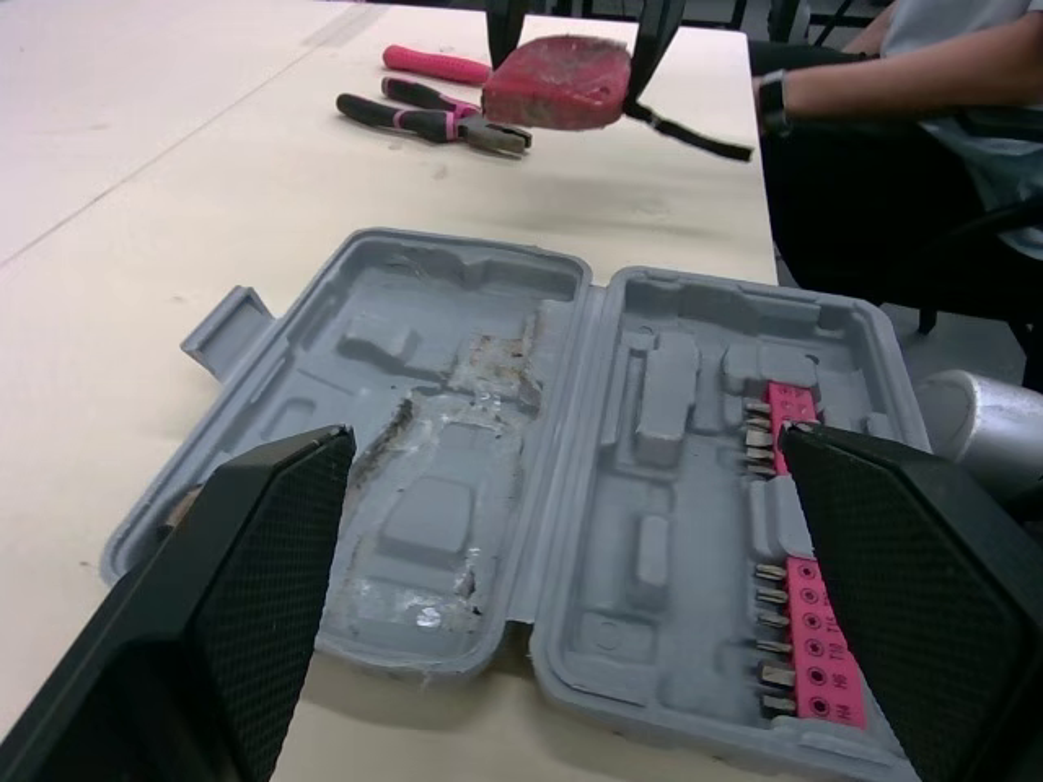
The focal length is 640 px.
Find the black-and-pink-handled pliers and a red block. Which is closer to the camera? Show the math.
Black-and-pink-handled pliers: pixel (444, 121), depth ≈ 43.0 cm
Red block: pixel (563, 82), depth ≈ 25.8 cm
Comparison: 25.8 < 43.0
Answer: red block
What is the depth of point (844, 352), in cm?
27.3
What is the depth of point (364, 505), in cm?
21.6
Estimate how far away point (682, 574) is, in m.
0.199
